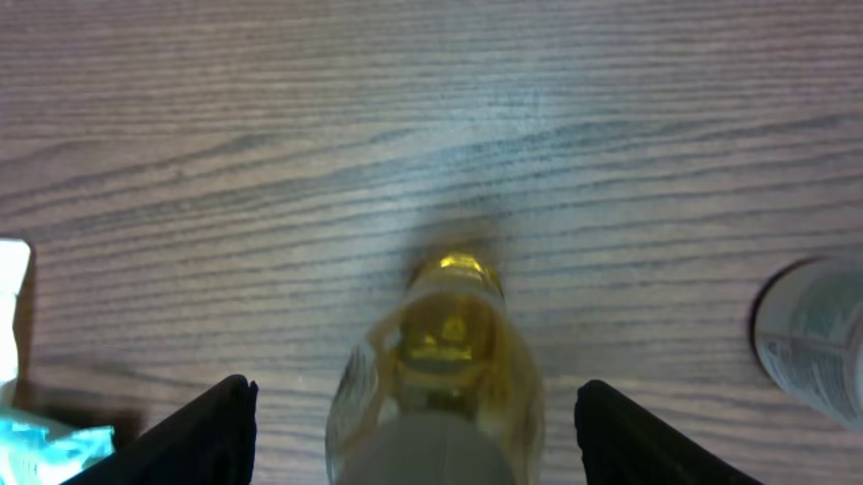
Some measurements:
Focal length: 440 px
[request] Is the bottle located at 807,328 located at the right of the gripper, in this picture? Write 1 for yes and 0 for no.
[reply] 1
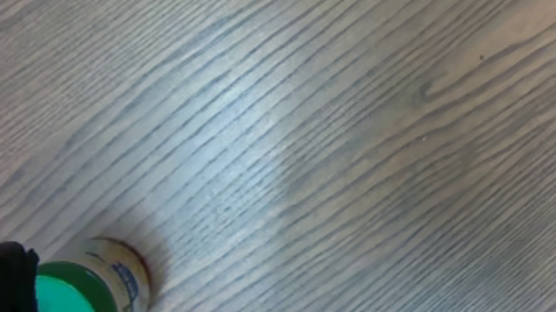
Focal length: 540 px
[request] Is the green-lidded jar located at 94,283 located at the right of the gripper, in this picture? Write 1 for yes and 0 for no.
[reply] 0
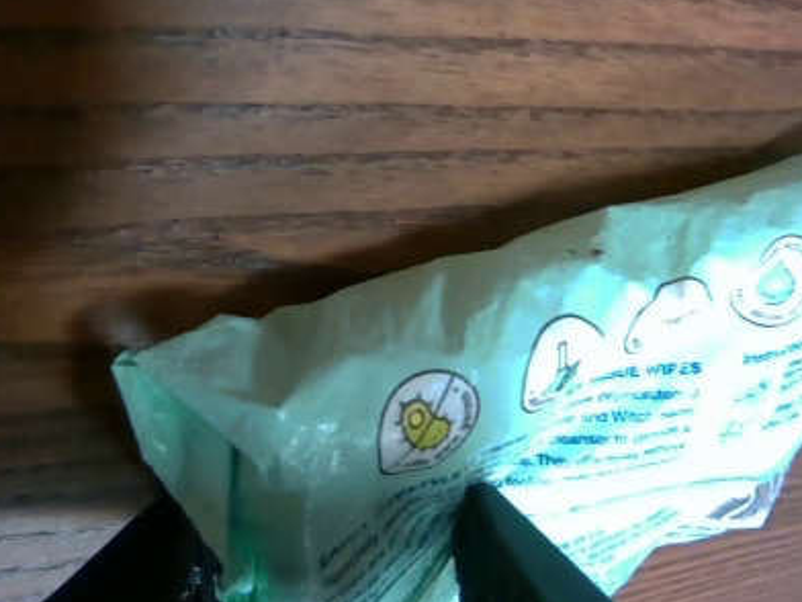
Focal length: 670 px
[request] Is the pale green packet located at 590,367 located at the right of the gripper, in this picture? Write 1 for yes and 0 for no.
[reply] 1
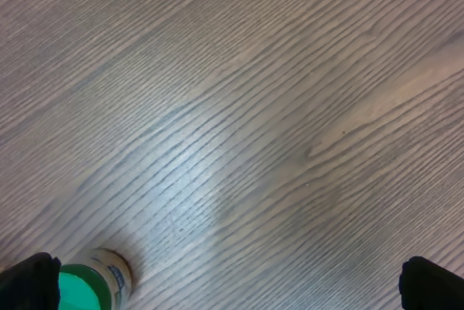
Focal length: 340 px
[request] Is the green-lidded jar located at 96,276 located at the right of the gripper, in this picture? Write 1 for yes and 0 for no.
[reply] 0
